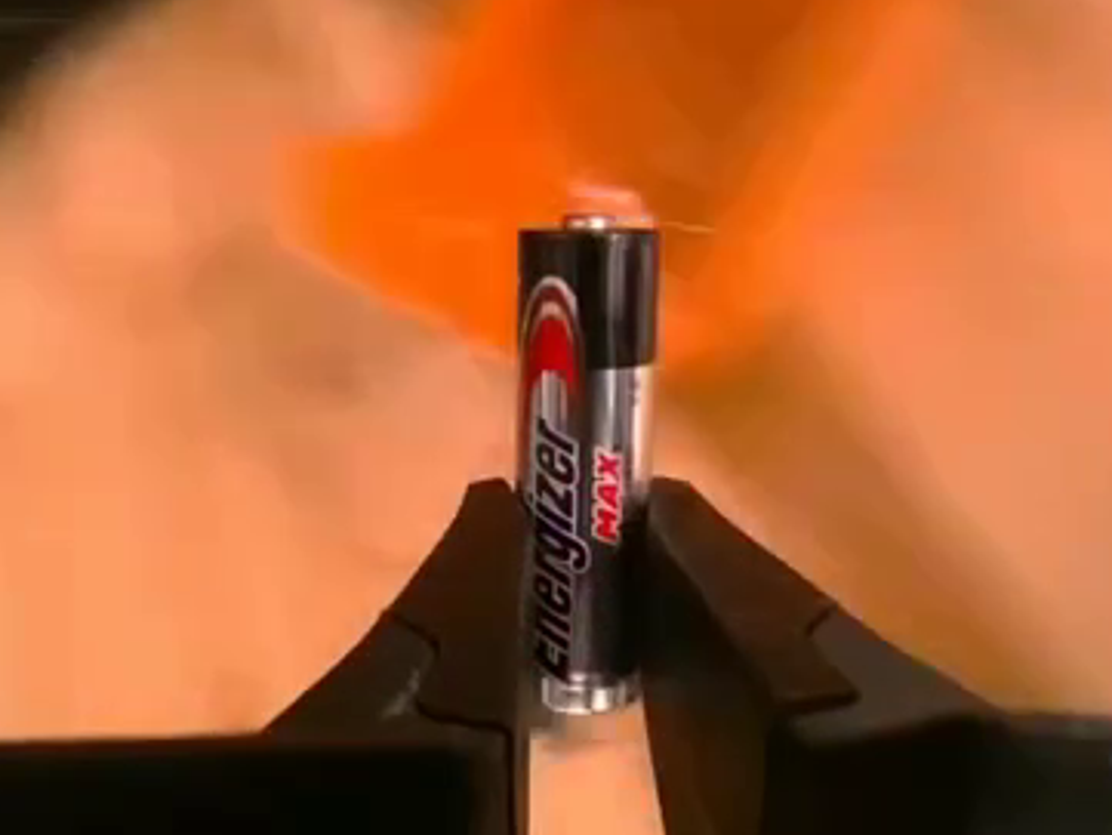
Pushing the orange bin @ (691, 44) to the battery moves it, in depth from the camera, closer
the on-screen vertical direction for getting the battery to the orange bin @ (691, 44) is up
